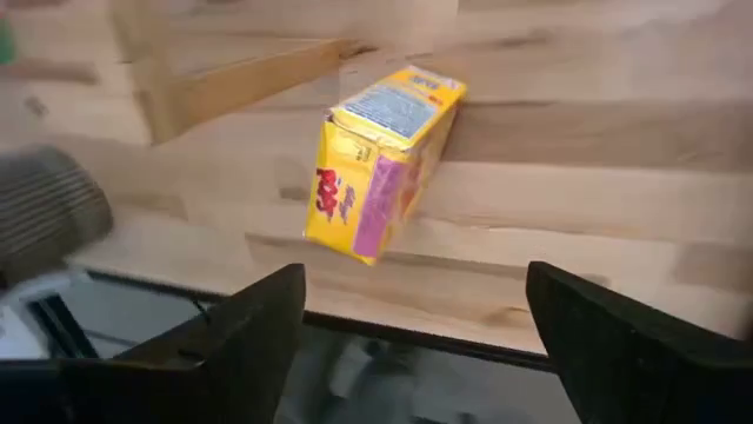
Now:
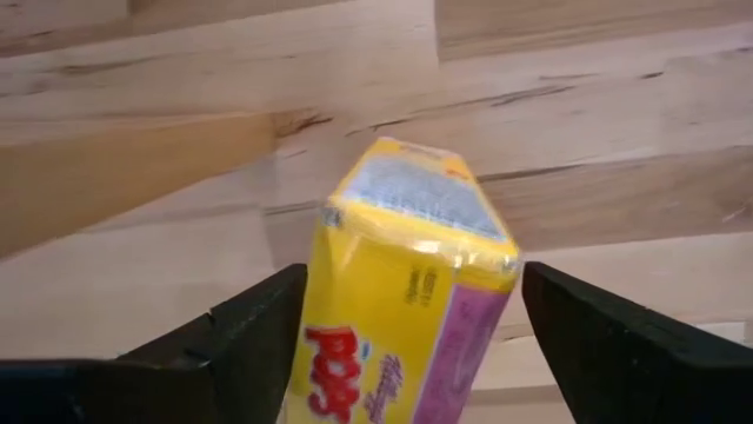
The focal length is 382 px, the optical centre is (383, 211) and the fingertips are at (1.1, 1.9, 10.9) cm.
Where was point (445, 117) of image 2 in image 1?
[459, 53]
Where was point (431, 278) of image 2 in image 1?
[368, 151]
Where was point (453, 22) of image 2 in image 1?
out of view
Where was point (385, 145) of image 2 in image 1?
[401, 73]
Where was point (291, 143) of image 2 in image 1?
[350, 63]
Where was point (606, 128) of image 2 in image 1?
[585, 74]
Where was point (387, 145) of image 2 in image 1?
[402, 74]
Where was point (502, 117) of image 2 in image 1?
[503, 57]
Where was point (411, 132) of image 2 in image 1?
[434, 63]
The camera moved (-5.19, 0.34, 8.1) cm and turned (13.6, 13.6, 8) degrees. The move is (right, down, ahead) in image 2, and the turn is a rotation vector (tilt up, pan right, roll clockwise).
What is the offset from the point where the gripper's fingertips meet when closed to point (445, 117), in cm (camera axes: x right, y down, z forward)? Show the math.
In image 1: (459, 53)
Lens distortion: small
Corrected for the turn = (459, 53) rotated by (-13.6, -13.6, -8) degrees = (350, 151)
Disparity in x = 350 - 445 = -95 px
Pixels from centre = 350 - 383 = -33 px
Depth = (focal length * move right - pixels from centre * move ahead) / disparity = (382 * (-5.19) - (-33) * 8.1) / (-95) = (-1982.58 - (-267.3)) / (-95) = -1715.28 / (-95) = 18.1 cm
Right of the camera = (x - centre x) * depth / focal length = (445 - 383) * 18.1 / 382 = 2.9 cm
Down from the camera = (y - centre y) * depth / focal length = (117 - 211) * 18.1 / 382 = -4.5 cm
Offset = (right, down, depth) - fingertips = (2.9, -4.5, 18.1) - (1.1, 1.9, 10.9) = (1.8, -6.4, 7.2) cm
Would closing now pinch that exact spot? no
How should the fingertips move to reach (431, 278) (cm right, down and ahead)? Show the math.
In image 1: (368, 151)
Lens distortion: small
Corrected for the turn = (368, 151) rotated by (-13.6, -13.6, -8) degrees = (273, 251)
Disparity in x = 273 - 431 = -158 px
Pixels from centre = 273 - 383 = -110 px
Depth = (focal length * move right - pixels from centre * move ahead) / disparity = (382 * (-5.19) - (-110) * 8.1) / (-158) = (-1982.58 - (-891)) / (-158) = -1091.58 / (-158) = 6.9 cm
Right of the camera = (x - centre x) * depth / focal length = (431 - 383) * 6.9 / 382 = 0.9 cm
Down from the camera = (y - centre y) * depth / focal length = (278 - 211) * 6.9 / 382 = 1.2 cm
Offset = (right, down, depth) - fingertips = (0.9, 1.2, 6.9) - (1.1, 1.9, 10.9) = (-0.2, -0.7, -4.0) cm
Would closing now pinch that exact spot? no
